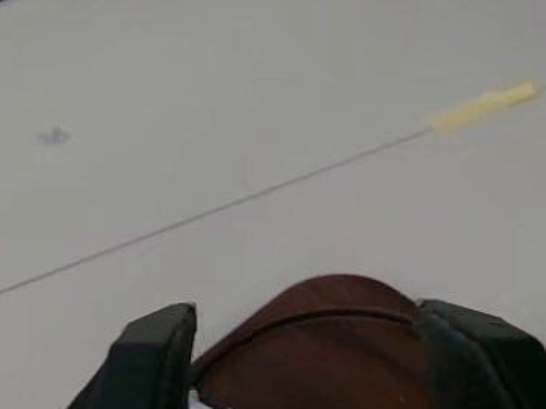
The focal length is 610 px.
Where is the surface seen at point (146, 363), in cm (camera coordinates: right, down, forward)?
(-1.5, 1.9, 7.1)

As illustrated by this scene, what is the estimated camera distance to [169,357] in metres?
0.074

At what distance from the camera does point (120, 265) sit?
20.1 centimetres

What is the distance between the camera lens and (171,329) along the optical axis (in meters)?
0.081

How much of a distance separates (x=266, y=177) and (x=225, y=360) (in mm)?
91

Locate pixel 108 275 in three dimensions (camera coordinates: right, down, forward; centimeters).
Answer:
(-5.5, 2.4, 19.8)

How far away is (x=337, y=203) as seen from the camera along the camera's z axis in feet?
0.698

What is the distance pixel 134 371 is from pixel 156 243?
5.50 inches

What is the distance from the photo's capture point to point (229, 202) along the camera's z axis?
0.722 feet

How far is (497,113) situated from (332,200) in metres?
0.079

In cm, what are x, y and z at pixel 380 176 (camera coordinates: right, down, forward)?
(3.9, -1.0, 22.2)

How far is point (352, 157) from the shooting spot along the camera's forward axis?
23.2 centimetres

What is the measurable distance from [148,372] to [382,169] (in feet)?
0.548

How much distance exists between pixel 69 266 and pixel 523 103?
0.184m

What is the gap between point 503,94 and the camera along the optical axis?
0.251 metres

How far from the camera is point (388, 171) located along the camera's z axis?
22.3cm

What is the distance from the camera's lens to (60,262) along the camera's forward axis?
206mm

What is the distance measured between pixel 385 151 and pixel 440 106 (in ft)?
0.120
